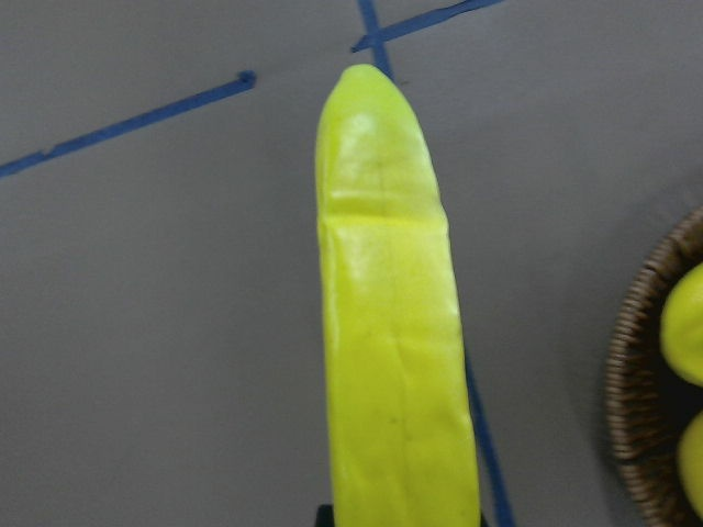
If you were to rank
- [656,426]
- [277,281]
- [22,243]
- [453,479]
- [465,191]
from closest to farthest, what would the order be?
[453,479] → [656,426] → [465,191] → [277,281] → [22,243]

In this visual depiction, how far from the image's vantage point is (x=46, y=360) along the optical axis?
367mm

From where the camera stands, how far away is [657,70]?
0.968ft

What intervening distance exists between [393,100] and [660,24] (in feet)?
0.830

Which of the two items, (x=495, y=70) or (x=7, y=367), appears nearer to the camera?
(x=495, y=70)

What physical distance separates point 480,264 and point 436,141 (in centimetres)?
8.3

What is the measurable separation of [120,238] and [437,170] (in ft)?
0.752

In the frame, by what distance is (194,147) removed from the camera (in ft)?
1.182

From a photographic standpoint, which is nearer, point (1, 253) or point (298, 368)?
point (298, 368)

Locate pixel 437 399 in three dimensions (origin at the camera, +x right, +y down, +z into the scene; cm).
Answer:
(1.9, 3.1, 11.5)

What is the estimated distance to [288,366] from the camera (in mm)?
324

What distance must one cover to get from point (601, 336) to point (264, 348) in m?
0.202

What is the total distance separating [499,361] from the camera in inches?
11.61

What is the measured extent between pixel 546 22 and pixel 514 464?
0.872 ft

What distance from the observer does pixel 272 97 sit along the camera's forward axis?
35.1cm

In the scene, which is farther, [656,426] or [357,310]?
[656,426]

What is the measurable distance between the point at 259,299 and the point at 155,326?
0.259 ft

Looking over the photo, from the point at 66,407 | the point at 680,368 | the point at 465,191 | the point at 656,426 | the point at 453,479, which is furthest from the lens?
the point at 66,407

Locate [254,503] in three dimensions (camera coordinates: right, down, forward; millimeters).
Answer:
(-62, 152, 318)

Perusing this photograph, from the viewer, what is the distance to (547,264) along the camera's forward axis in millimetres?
295

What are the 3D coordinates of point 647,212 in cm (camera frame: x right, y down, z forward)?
(16.6, -2.8, 28.7)

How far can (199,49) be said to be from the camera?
370 millimetres

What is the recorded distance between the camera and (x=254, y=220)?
34.3cm
